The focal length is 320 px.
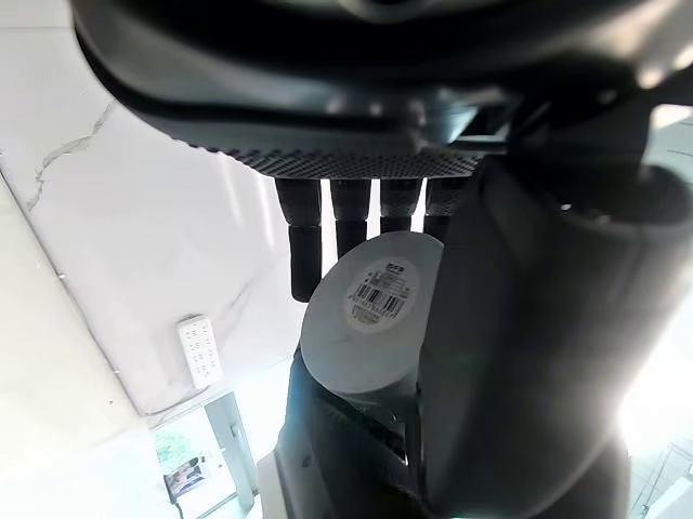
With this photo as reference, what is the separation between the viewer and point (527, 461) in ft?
0.181

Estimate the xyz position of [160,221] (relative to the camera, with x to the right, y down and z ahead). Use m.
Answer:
(-0.429, -0.110, 0.680)

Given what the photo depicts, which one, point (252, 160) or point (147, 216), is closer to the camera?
point (252, 160)

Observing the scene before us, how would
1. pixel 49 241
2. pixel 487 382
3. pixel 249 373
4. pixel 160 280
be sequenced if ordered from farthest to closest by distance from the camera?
pixel 249 373, pixel 160 280, pixel 49 241, pixel 487 382

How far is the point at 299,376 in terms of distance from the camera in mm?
109

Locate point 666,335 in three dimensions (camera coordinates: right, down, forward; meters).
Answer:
(0.043, 0.009, 0.045)

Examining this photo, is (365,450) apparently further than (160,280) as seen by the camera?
No

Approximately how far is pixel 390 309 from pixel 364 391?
0.089ft

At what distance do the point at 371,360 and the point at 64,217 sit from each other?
2.424ft

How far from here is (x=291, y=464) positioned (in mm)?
88

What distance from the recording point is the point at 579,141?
48 mm

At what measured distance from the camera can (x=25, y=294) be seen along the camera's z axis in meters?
0.492

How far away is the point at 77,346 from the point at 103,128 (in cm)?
45.1

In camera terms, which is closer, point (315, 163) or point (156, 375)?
point (315, 163)

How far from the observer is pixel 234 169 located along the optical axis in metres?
0.731

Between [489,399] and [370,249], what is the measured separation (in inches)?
2.98

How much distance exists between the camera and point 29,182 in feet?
1.725

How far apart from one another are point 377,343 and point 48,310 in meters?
0.755

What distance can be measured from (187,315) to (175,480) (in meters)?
0.434

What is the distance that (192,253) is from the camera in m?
0.749

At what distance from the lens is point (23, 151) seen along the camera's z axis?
506 mm

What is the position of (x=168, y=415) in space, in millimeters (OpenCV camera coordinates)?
(-545, 399, 892)

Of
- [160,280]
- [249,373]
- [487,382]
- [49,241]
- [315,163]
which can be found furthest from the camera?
[249,373]
